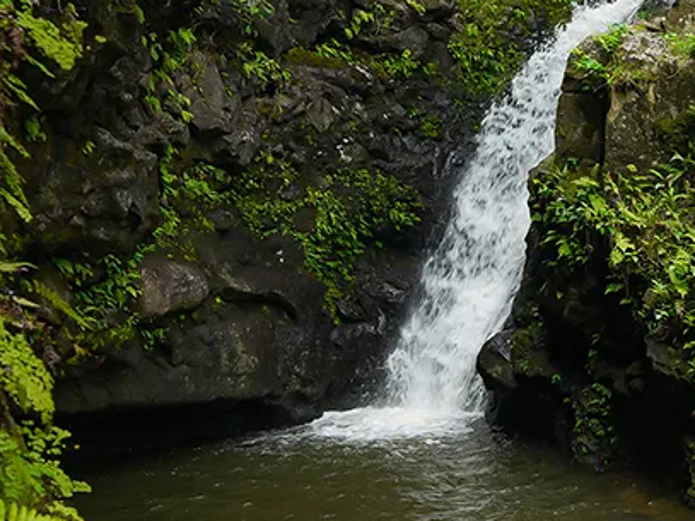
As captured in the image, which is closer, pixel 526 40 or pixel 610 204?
pixel 610 204

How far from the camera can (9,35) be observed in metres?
3.54

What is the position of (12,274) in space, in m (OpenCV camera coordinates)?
(-1.42, 0.06, 3.85)

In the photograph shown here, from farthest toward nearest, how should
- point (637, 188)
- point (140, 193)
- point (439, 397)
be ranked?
point (439, 397), point (140, 193), point (637, 188)

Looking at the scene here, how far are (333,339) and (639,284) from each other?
5.34 meters

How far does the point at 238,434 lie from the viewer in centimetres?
1090

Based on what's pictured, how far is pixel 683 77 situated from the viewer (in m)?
7.99

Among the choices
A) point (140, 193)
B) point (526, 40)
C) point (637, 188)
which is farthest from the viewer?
point (526, 40)

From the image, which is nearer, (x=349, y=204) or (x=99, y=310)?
(x=99, y=310)

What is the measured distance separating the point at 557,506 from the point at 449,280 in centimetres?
536

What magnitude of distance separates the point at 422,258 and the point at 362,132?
6.99 feet

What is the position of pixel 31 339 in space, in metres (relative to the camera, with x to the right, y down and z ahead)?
(-1.43, 0.36, 4.10)

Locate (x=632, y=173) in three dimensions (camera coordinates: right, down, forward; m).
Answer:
(2.92, -0.89, 7.94)

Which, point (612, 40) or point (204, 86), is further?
point (204, 86)

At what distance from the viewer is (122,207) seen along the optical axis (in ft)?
30.0

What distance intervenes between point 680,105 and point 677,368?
2868 millimetres

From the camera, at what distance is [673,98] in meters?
8.03

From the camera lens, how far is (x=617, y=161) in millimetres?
8097

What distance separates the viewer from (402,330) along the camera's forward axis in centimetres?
1218

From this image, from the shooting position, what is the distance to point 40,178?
27.6ft

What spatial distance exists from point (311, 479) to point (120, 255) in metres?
3.42

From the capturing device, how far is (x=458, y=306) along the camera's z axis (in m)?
11.8

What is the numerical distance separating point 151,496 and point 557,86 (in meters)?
8.45
